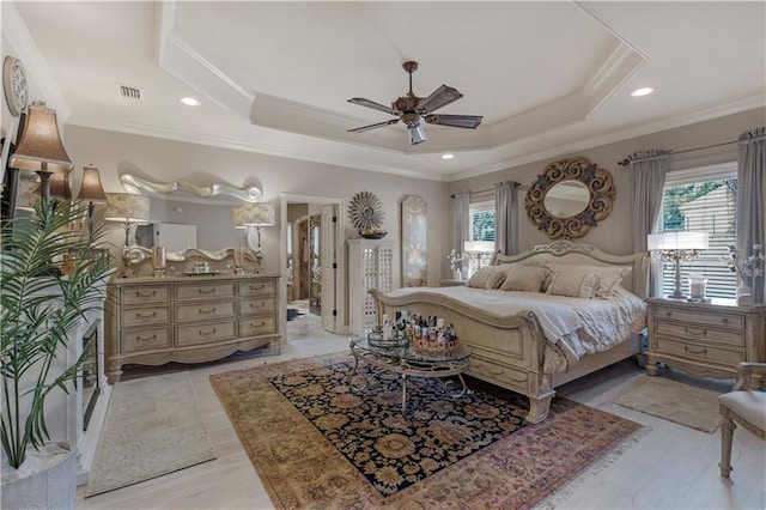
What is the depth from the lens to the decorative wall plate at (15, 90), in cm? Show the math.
Edges: (11, 55), (18, 116)
True size across the view ≈ 39.9 cm
Size in the image = sqrt((18 - 11)^2 + (116 - 55)^2) = 61 px
Focal length ≈ 360 px
Distance from the camera = focal length * true size / size in the image = 360 * 39.9 / 61 = 235.5 cm
